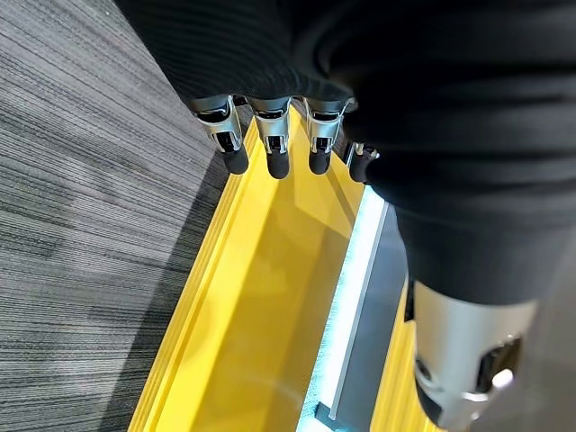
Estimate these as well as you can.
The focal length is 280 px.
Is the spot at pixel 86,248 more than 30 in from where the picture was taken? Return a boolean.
False

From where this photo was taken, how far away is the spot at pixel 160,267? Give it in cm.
Approximately 52.1 cm.

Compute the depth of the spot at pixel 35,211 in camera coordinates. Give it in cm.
Depth: 38.1 cm.

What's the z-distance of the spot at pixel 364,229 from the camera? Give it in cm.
It's about 96.9 cm away.

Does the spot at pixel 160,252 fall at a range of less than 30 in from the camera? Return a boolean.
True

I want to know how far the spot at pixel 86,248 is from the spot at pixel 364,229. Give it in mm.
I get 775 mm.

